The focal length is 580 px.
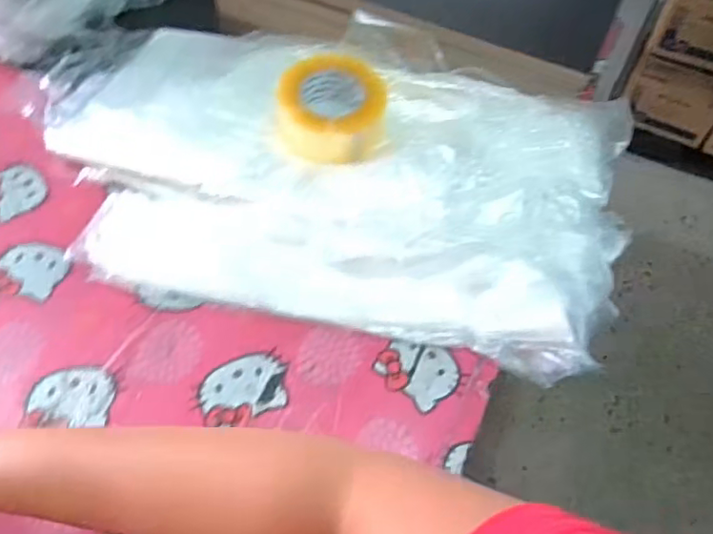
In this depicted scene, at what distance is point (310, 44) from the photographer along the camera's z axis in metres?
0.762

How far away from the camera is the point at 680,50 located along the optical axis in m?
1.517

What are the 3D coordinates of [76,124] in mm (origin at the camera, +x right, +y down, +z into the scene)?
(-344, -175, 715)

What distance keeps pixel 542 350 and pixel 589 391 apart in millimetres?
979

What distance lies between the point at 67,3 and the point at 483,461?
1220mm

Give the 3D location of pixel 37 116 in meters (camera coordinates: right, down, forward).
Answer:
(-0.400, -0.188, 0.731)

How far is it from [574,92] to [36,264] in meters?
0.666

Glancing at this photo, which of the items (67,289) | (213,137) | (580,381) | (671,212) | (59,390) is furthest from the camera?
(671,212)

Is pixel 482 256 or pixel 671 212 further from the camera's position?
pixel 671 212

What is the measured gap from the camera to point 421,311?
23.54 inches

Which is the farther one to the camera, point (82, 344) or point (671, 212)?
point (671, 212)

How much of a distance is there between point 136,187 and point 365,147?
0.895 ft

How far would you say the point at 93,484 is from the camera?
12.23 inches

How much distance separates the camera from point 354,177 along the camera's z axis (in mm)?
665

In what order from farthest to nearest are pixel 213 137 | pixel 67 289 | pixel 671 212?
1. pixel 671 212
2. pixel 213 137
3. pixel 67 289

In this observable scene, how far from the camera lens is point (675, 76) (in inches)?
63.52

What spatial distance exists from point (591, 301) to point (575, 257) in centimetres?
4.7

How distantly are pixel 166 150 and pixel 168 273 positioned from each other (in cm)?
16.7

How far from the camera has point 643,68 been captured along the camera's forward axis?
5.420 ft

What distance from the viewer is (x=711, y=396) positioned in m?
1.428

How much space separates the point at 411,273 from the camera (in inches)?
23.73

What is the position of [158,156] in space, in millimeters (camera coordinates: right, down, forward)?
(-235, -131, 691)
